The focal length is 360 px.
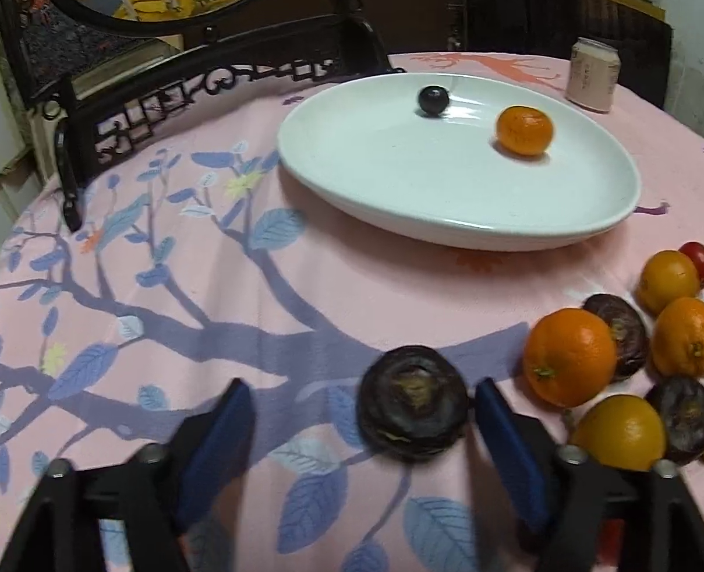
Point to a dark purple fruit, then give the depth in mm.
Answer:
[413,410], 108 mm

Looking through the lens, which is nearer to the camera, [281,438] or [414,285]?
[281,438]

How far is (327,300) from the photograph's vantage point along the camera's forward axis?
6.49 inches

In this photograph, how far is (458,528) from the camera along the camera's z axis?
97 millimetres

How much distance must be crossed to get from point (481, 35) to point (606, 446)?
2727 mm

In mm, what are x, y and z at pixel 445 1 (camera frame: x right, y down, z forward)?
(280, -874, 813)

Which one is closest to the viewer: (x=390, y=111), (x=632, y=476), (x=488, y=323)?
(x=632, y=476)

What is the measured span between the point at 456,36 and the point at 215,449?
48.09 inches

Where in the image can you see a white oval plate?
[419, 208]

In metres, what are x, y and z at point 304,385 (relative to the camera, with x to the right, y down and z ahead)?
(-0.019, 0.039, 0.136)

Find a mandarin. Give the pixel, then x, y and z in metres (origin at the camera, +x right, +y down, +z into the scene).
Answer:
(524, 130), at (0.122, -0.111, 0.215)

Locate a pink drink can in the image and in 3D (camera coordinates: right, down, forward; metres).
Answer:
(592, 74), at (0.284, -0.253, 0.299)

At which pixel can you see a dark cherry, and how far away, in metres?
(433, 99), 0.272 metres

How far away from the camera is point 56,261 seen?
22.1cm

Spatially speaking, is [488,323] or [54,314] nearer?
[488,323]

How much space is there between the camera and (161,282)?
0.609ft

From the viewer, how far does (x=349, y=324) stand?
6.13 inches

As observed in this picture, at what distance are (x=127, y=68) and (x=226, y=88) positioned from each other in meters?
0.89

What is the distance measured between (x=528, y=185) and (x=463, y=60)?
1.214ft

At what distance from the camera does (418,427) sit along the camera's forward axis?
4.14 inches

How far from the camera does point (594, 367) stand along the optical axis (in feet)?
0.33

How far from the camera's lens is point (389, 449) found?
0.11 metres
